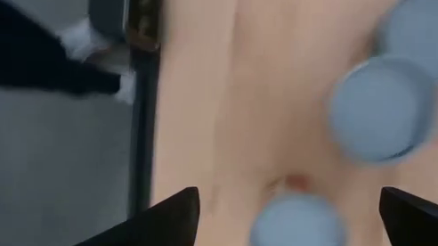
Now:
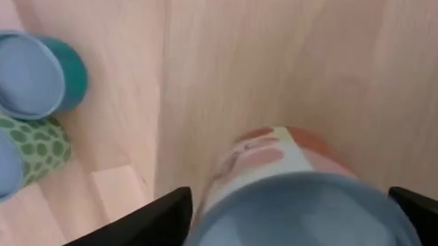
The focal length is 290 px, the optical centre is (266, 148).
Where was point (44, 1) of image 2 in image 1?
out of view
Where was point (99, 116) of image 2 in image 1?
out of view
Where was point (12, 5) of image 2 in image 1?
out of view
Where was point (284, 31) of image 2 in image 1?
out of view
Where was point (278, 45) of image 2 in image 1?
out of view
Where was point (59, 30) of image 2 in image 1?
out of view
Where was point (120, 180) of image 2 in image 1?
[432, 160]
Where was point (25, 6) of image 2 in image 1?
out of view
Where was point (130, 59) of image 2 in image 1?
out of view
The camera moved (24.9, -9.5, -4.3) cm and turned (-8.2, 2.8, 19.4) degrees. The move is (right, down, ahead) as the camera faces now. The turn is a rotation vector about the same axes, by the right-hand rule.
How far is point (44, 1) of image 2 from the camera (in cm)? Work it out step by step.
Same point in image 1: out of view, so can't triangulate
Estimated depth: about 22.9 cm
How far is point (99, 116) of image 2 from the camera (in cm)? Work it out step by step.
Same point in image 1: out of view, so can't triangulate
Estimated depth: about 25.5 cm
